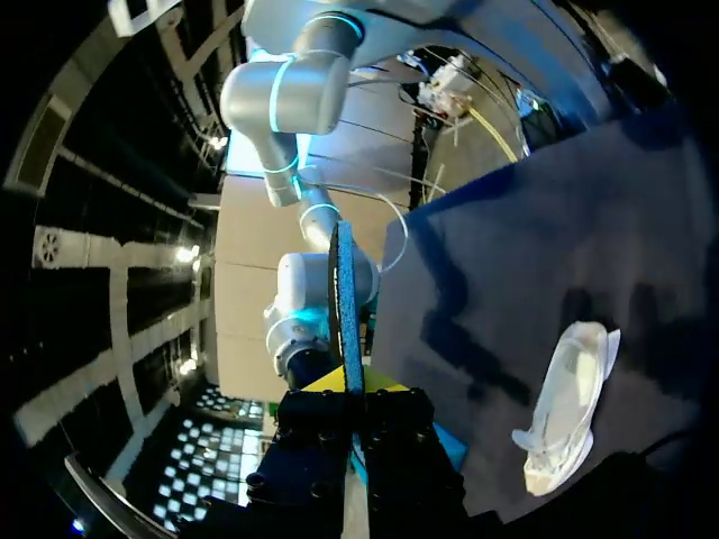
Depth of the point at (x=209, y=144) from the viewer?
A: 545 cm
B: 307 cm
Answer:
A
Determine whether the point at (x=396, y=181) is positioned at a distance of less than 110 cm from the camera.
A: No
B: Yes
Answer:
A
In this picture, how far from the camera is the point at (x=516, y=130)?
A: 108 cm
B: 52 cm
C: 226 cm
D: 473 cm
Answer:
A
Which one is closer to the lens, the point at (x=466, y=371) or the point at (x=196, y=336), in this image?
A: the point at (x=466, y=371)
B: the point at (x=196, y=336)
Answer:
A
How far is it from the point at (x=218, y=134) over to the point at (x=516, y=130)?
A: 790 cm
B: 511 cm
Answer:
A
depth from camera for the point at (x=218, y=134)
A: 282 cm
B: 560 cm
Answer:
B
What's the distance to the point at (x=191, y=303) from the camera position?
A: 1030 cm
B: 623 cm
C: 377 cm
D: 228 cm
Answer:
B
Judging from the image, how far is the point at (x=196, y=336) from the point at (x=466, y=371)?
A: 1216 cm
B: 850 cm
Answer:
B
